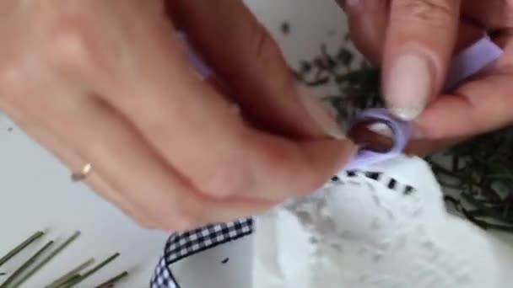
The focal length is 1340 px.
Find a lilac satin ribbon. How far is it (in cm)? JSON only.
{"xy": [381, 114], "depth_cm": 32.0}
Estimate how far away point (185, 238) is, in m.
0.330
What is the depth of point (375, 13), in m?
0.352
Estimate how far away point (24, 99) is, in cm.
27.2
